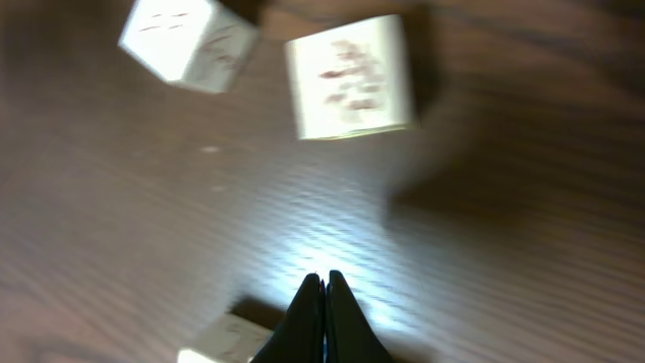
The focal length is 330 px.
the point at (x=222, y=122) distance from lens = 6 in
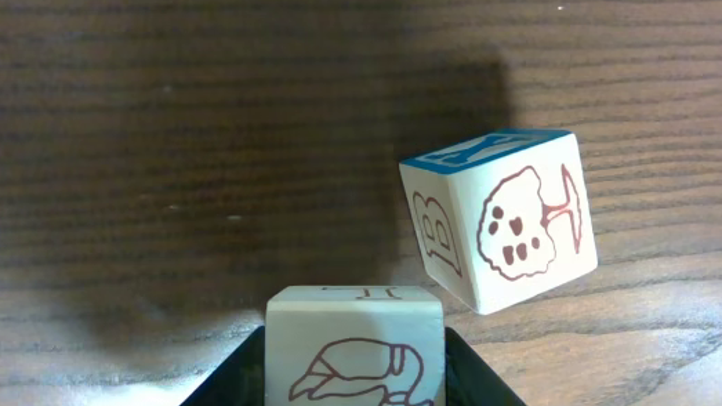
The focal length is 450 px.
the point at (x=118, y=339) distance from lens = 4 in
